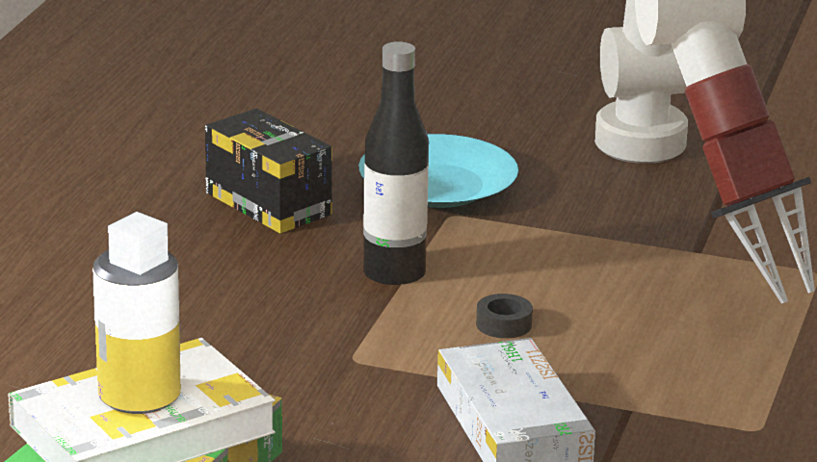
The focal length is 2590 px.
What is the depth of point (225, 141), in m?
2.581
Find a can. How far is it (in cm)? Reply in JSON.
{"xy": [137, 335], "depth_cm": 201.7}
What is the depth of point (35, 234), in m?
2.545
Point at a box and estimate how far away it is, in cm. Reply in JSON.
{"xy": [513, 403], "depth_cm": 219.7}
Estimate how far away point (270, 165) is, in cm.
253.5
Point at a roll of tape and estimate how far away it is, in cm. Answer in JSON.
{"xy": [504, 316], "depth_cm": 237.4}
